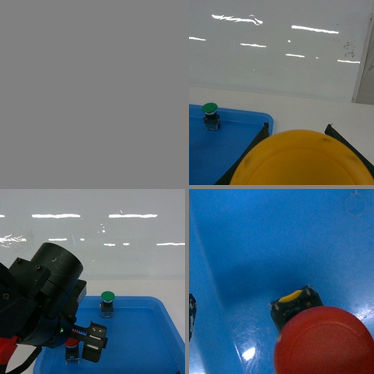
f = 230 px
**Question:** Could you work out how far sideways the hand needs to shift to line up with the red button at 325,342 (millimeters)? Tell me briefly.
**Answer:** It comes to 9 millimeters right.

